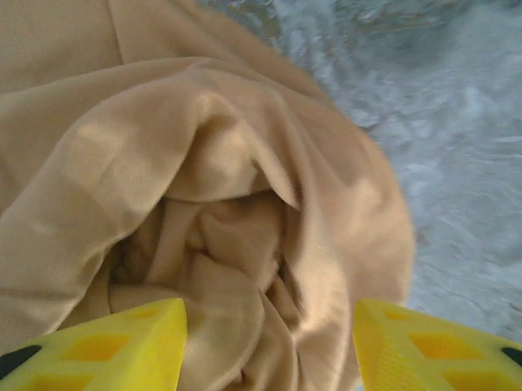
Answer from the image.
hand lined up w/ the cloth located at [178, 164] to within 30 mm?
no
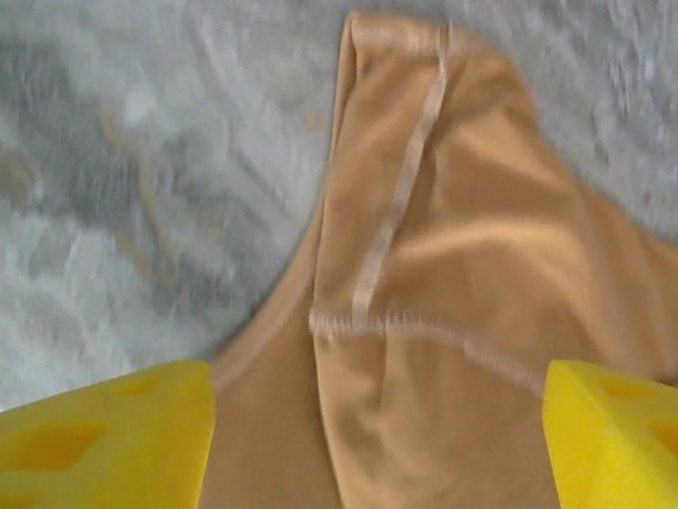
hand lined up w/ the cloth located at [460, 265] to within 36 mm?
no
